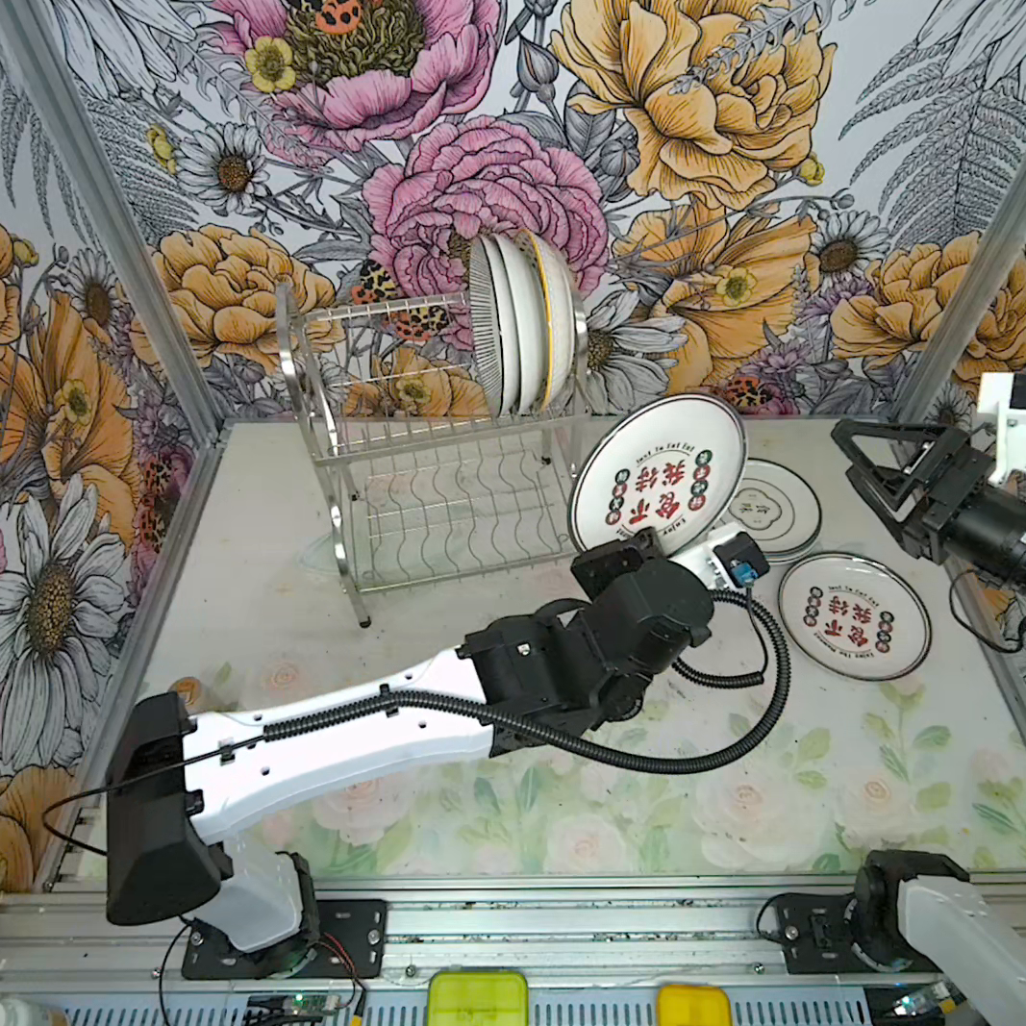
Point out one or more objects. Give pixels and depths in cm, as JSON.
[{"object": "floral patterned white plate", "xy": [841, 608], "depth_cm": 100.8}, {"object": "black striped rim plate", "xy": [490, 294], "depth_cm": 72.3}, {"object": "chrome wire dish rack", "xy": [374, 321], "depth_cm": 112.6}]
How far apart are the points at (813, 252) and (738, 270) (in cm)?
10.5
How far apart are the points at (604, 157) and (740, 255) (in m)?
0.249
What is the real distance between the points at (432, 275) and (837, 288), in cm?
60.0
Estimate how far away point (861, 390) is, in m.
1.248
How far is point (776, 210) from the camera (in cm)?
99.6
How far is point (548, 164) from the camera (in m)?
0.947
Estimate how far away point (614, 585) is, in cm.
47.1
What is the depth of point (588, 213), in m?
0.997
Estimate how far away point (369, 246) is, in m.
1.029
